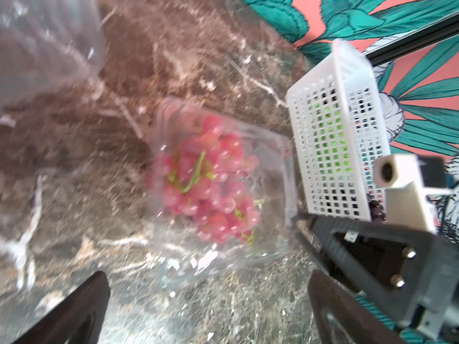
Operator: Determine the axial distance between the fingertips and the white basket at pixel (332, 99).
Robot: 10.4 inches
Operator: Q: lateral offset of the white basket at pixel (332, 99) from the end effector's fingertips.
Robot: right 7.7 inches
Operator: In camera terms, does the TCP go up or down to point at the white basket at pixel (332, 99)?
Robot: up
